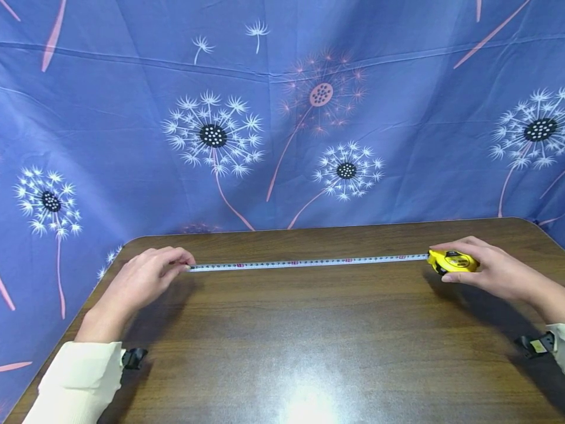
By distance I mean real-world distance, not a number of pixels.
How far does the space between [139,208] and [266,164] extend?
32.6cm

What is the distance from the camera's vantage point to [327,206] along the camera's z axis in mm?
636

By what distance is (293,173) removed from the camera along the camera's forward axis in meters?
0.575

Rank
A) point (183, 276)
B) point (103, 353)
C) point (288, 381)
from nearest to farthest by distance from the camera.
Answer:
1. point (103, 353)
2. point (288, 381)
3. point (183, 276)

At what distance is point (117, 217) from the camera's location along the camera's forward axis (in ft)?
2.120

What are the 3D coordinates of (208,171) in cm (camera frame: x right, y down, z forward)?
(-15.1, -9.2, 57.1)

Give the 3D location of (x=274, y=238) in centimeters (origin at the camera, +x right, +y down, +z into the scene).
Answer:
(-1.8, 7.2, 67.8)

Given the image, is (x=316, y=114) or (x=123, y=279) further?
(x=316, y=114)

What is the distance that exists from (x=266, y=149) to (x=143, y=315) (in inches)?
16.60

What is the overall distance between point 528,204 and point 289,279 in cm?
61.2

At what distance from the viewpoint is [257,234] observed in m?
0.696

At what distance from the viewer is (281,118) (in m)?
0.469

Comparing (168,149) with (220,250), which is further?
(220,250)

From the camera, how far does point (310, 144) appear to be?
53.4 centimetres

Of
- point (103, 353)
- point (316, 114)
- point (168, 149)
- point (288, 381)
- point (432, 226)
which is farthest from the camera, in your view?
point (432, 226)

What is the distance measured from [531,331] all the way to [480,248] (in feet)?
0.612

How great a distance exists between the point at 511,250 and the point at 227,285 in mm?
623

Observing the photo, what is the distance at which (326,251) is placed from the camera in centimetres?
62.6

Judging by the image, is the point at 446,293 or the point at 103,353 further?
the point at 446,293

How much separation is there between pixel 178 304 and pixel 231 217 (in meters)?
0.234

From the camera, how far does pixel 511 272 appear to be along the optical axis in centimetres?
37.7

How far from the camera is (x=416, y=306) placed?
1.615 ft

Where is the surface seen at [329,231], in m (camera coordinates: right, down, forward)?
(0.120, 0.054, 0.691)
